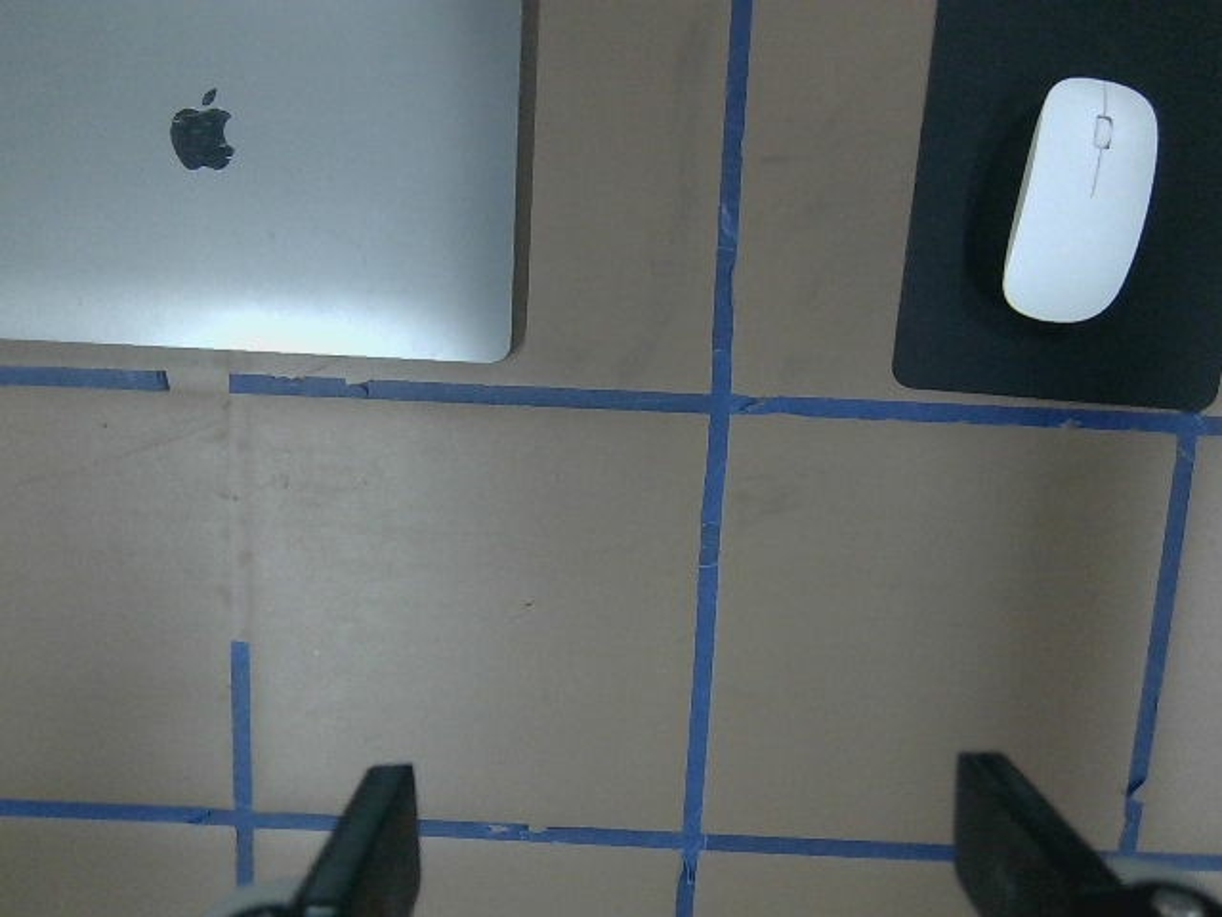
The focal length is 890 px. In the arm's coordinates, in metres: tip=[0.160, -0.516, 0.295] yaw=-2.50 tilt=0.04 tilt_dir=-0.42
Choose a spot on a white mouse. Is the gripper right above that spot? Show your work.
White mouse: at (1089, 180)
Spot straight below the gripper: (650, 523)
Error right in the picture: about 0.204 m
Error up in the picture: about 0.161 m
Picture right, in the arm's axes = (cos(yaw), sin(yaw)) = (cos(-2.50), sin(-2.50)) = (-0.801, -0.598)
Picture up, in the arm's axes = (-sin(yaw), cos(yaw)) = (0.598, -0.801)
Move = error right * picture right + error up * picture up = 0.204 * (-0.801, -0.598) + 0.161 * (0.598, -0.801) = (-0.067, -0.251) m
New position = tip + move = (0.160, -0.516) + (-0.067, -0.251) = (0.093, -0.767) m
Distance to move = sqrt((-0.067)^2 + (-0.251)^2) = 0.260 m
Lined up (within 0.02 m)? 0.260 >= 0.02, so no
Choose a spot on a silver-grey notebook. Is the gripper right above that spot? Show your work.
Silver-grey notebook: at (281, 176)
Spot straight below the gripper: (650, 523)
Error right in the picture: about -0.176 m
Error up in the picture: about 0.175 m
Picture right, in the arm's axes = (cos(yaw), sin(yaw)) = (cos(-2.50), sin(-2.50)) = (-0.801, -0.598)
Picture up, in the arm's axes = (-sin(yaw), cos(yaw)) = (0.598, -0.801)
Move = error right * picture right + error up * picture up = -0.176 * (-0.801, -0.598) + 0.175 * (0.598, -0.801) = (0.246, -0.035) m
New position = tip + move = (0.160, -0.516) + (0.246, -0.035) = (0.406, -0.551) m
Distance to move = sqrt(0.246^2 + (-0.035)^2) = 0.248 m
Lined up (within 0.02 m)? 0.248 >= 0.02, so no
